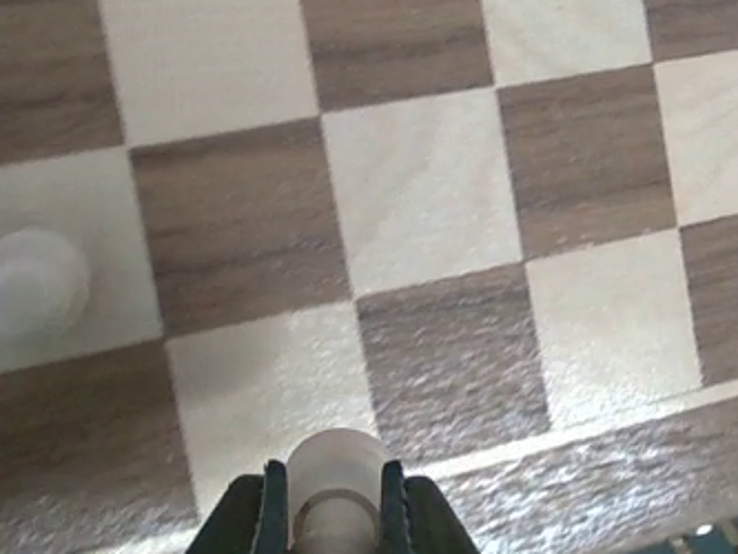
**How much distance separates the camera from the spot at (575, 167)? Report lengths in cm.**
Its depth is about 15.0 cm.

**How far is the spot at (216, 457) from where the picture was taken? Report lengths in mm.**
137 mm.

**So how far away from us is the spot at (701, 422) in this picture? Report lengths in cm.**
The spot at (701, 422) sits about 16.2 cm away.

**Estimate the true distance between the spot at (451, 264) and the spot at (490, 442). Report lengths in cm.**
Around 3.1 cm, point to point.

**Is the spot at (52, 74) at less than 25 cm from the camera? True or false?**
true

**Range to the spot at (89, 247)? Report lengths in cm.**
The depth is 12.9 cm.

